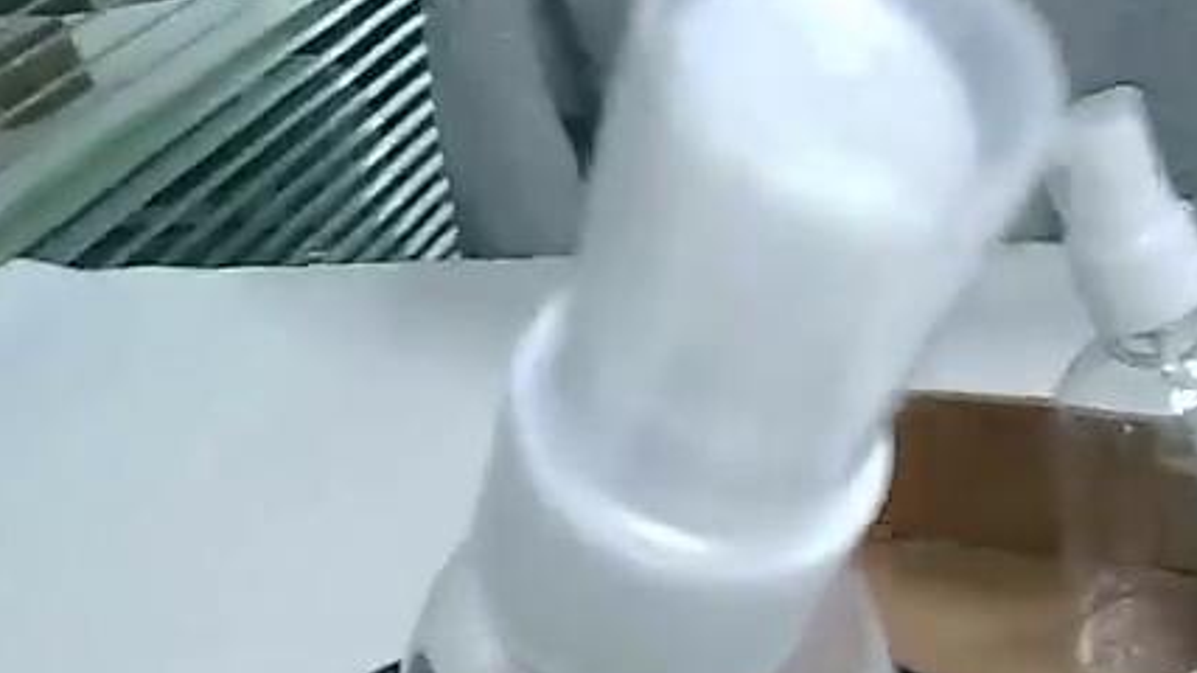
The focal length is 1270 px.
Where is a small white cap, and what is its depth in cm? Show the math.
Position in the image: (1136, 242)
Edges: (1074, 104), (1168, 323)
Size in the image = sqrt((1168 - 1074)^2 + (323 - 104)^2) = 238 px
Actual size ≈ 4.6 cm
Depth = focal length * actual size / size in the image = 1270 * 4.6 / 238 = 24.5 cm
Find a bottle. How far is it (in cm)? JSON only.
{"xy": [1161, 399], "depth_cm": 25.8}
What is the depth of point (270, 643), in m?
0.42
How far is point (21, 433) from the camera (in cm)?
57.6
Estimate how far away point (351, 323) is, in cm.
57.3
